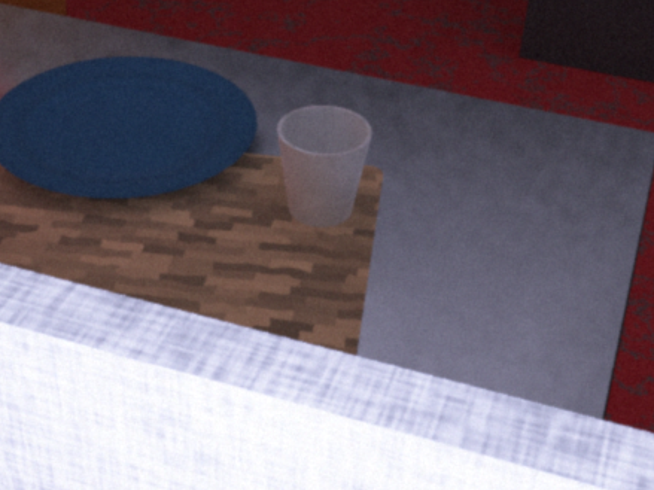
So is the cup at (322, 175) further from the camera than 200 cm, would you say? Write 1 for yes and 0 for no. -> 0
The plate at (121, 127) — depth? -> About 115.7 cm
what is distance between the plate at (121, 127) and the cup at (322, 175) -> About 26.3 cm
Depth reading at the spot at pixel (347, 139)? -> About 105.4 cm
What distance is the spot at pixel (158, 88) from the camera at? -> About 121.7 cm
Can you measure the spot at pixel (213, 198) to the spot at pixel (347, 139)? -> About 13.7 cm
